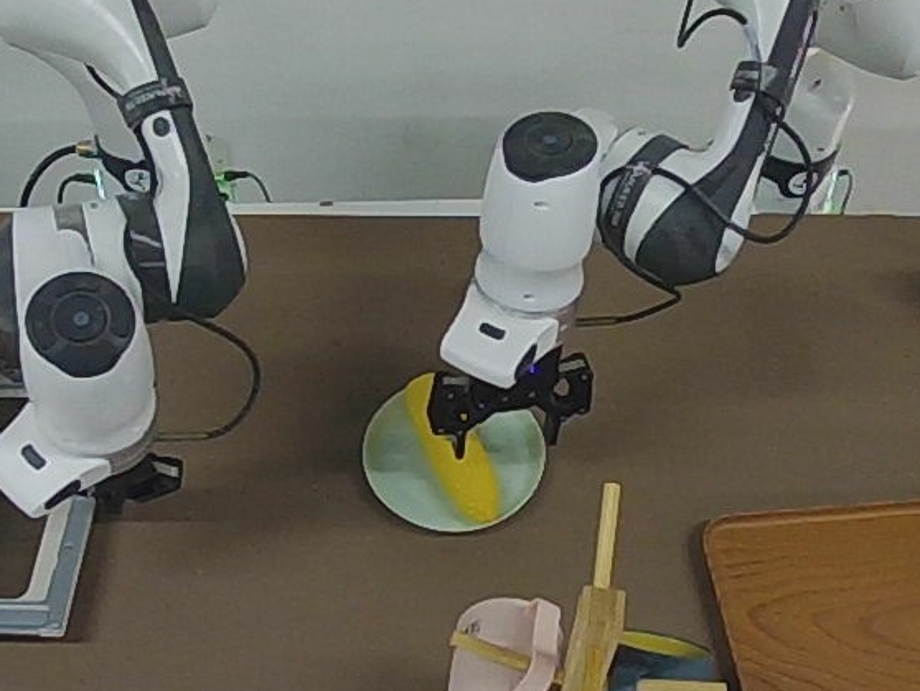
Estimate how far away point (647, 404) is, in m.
1.085
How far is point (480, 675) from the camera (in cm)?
69.9
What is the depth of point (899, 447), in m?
1.052
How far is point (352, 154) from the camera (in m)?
1.946
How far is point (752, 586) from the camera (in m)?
0.952
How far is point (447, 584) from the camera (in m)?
0.958
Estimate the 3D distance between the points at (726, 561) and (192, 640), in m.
0.503
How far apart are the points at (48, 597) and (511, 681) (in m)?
0.460
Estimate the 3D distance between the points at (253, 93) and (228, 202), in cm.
116.7
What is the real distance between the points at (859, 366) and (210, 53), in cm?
123.1
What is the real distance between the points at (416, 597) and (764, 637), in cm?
32.0
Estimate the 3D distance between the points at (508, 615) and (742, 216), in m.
0.350
